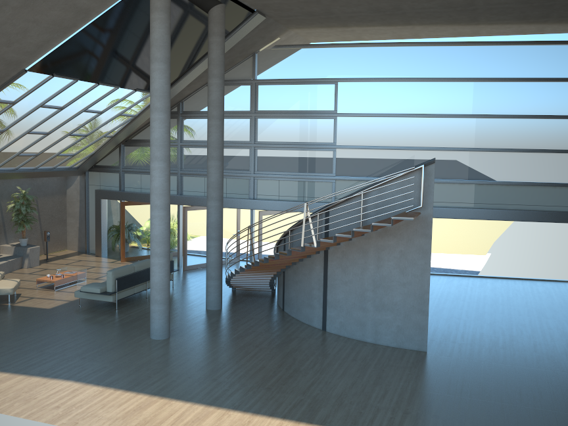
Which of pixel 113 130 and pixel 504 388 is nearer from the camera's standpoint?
pixel 504 388

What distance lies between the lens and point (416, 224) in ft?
35.5

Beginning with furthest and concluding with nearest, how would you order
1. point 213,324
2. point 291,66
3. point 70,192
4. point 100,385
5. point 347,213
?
1. point 70,192
2. point 291,66
3. point 213,324
4. point 347,213
5. point 100,385

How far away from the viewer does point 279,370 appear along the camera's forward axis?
32.6 ft

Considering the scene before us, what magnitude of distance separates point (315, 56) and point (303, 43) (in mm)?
1854

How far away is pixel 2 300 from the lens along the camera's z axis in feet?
46.3

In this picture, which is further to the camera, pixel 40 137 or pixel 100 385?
pixel 40 137

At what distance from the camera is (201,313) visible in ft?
43.7

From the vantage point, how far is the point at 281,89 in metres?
16.7

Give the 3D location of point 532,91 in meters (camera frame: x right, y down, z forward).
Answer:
(6.58, -3.23, 15.29)

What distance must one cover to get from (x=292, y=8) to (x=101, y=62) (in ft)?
15.2

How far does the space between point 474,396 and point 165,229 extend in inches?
245

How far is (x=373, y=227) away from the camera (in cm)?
997

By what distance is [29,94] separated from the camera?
1288cm

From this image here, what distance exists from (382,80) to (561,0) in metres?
4.82

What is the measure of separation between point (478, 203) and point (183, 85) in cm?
885

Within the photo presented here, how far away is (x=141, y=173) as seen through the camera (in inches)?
747

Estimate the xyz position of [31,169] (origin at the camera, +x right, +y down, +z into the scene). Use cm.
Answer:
(-758, -130, 1765)

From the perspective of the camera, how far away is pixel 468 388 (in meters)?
9.28

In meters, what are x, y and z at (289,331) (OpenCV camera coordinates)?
(0.12, 2.44, 12.11)

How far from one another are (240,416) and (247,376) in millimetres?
1458

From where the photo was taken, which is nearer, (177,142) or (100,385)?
(100,385)

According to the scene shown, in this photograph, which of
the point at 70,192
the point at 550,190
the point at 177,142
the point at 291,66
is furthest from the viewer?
the point at 70,192
